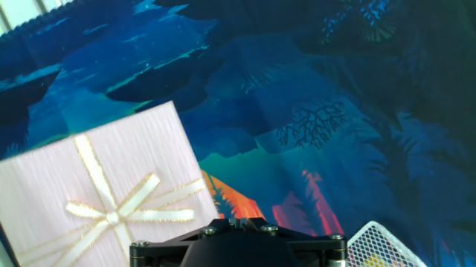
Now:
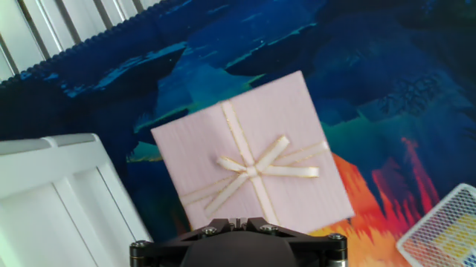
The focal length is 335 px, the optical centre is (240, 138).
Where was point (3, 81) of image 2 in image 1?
out of view
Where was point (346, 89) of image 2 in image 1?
[243, 118]
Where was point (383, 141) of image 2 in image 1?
[283, 174]
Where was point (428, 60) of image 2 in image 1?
[330, 87]
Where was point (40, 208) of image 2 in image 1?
out of view
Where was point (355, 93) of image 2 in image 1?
[252, 122]
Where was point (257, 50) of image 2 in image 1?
[142, 74]
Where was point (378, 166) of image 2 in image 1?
[278, 201]
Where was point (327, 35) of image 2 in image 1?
[220, 60]
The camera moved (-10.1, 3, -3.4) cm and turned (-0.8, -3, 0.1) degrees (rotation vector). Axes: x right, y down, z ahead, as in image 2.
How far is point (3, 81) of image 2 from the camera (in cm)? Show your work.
Match in image 1: out of view, so can't triangulate
Estimated depth ≈ 38.1 cm
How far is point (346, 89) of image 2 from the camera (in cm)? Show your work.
Match in image 1: (243, 118)
Lens distortion: small
Without the rotation = (243, 118) rotated by (0.8, 3, -0.1) degrees = (261, 113)
Shift in x = 261 − 346 = -85 px
Pixels from centre = 261 − 240 = 21 px
Depth = (focal length × move right − pixels from centre × move ahead) ÷ shift = (335 × (-10.1) − 21 × (-3.4)) ÷ (-85) = (-3383.5 − (-71.4)) ÷ (-85) = -3312.1 ÷ (-85) = 39.0 cm
